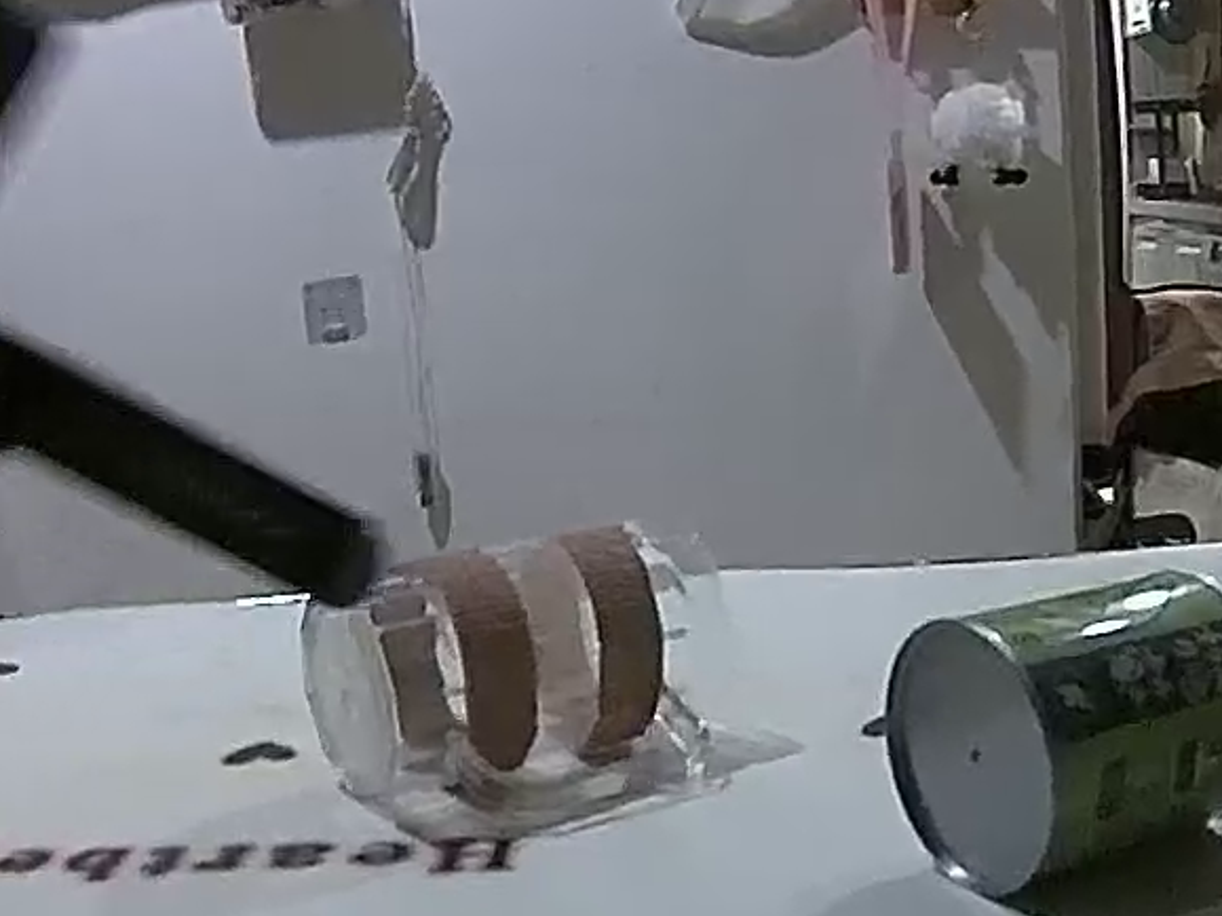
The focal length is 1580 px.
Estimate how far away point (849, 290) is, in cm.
133.1
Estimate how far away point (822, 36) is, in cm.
128.1
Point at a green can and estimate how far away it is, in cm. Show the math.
Position in the image: (1066, 731)
Edge pixels: (1047, 599), (1120, 848)
Size in the image = sqrt((1120 - 1047)**2 + (848 - 599)**2) = 259 px
True size ~ 6.6 cm
Distance from the camera = focal length * true size / size in the image = 1580 * 6.6 / 259 = 40.3 cm
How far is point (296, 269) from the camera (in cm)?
130.5
